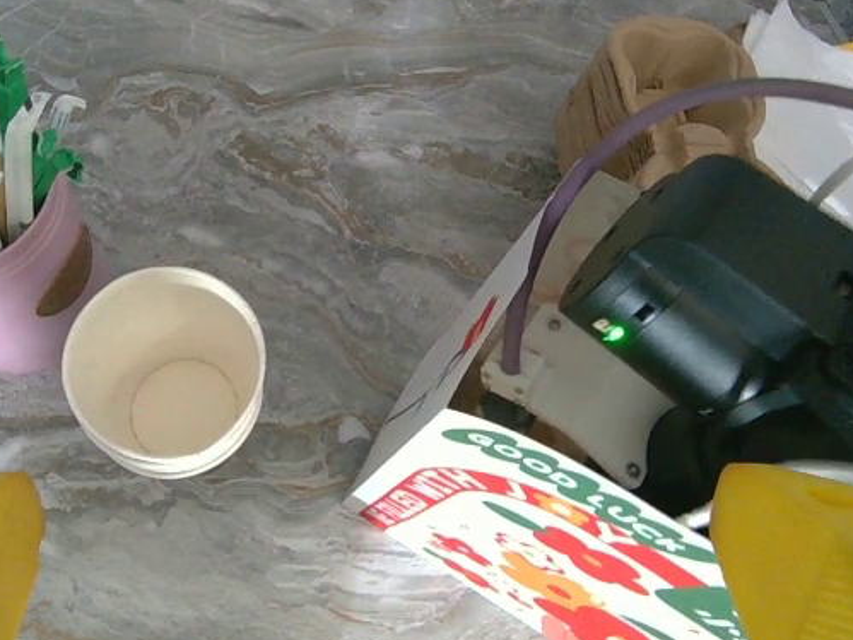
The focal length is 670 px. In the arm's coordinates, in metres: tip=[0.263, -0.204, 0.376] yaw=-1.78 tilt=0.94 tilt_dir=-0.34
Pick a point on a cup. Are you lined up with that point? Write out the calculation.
Cup: pixel (7, 308)
Where the gripper would land if lowered vertically: (271, 584)
Gap right in the picture ~ -0.151 m
Gap up in the picture ~ 0.126 m
Picture right, in the arm's axes = (cos(yaw), sin(yaw)) = (cos(-1.78), sin(-1.78)) = (-0.208, -0.978)
Picture up, in the arm's axes = (-sin(yaw), cos(yaw)) = (0.978, -0.208)
Move = gap right * picture right + gap up * picture up = -0.151 * (-0.208, -0.978) + 0.126 * (0.978, -0.208) = (0.155, 0.121) m
Target = tip + move = (0.263, -0.204) + (0.155, 0.121) = (0.418, -0.083) m
Distance to move = sqrt(0.155**2 + 0.121**2) = 0.197 m
Lined up (within 0.02 m)? 0.197 >= 0.02, so no
